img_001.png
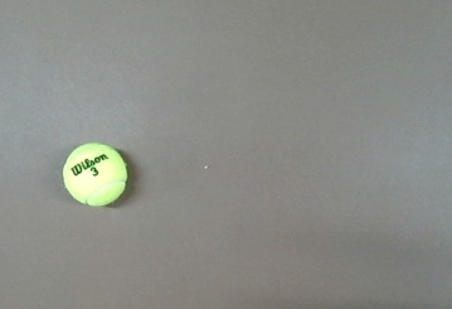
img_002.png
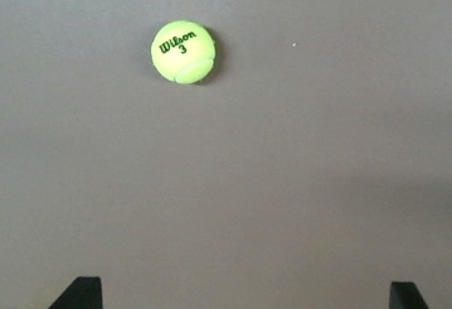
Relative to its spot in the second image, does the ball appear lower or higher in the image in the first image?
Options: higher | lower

lower

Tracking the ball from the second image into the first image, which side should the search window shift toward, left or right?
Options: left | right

left

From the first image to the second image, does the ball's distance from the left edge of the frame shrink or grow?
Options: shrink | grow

grow

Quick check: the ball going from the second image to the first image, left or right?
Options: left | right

left

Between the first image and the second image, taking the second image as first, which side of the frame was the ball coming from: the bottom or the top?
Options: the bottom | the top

the top

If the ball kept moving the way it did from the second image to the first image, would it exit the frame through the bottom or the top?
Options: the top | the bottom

the bottom

